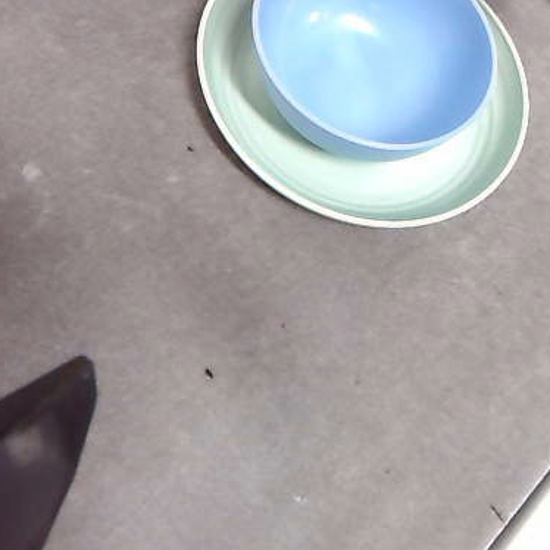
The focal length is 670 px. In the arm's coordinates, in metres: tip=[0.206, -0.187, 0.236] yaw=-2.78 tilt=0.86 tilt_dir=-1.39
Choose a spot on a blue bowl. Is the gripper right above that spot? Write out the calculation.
Blue bowl: at (371, 40)
Where the gripper would land: (250, 487)
Offset right in the picture ≈ 0.056 m
Offset up in the picture ≈ 0.257 m
Picture right, in the arm's axes = (cos(yaw), sin(yaw)) = (cos(-2.78), sin(-2.78)) = (-0.935, -0.354)
Picture up, in the arm's axes = (-sin(yaw), cos(yaw)) = (0.354, -0.935)
Move = offset right * picture right + offset up * picture up = 0.056 * (-0.935, -0.354) + 0.257 * (0.354, -0.935) = (0.039, -0.260) m
Target = tip + move = (0.206, -0.187) + (0.039, -0.260) = (0.245, -0.447) m
Length of the move = sqrt(0.039^2 + (-0.260)^2) = 0.263 m
Lined up (within 0.02 m)? 0.263 >= 0.02, so no
